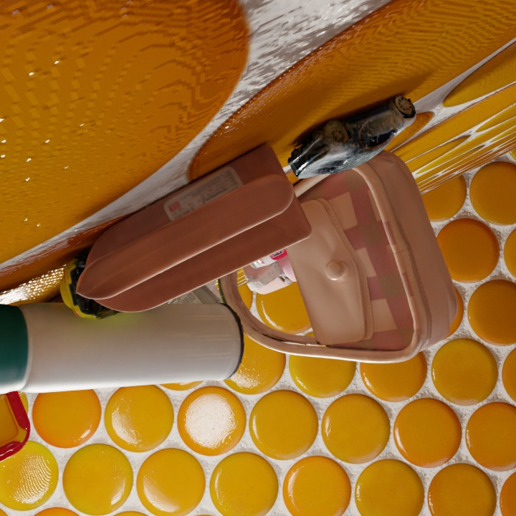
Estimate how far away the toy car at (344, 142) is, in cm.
46.1
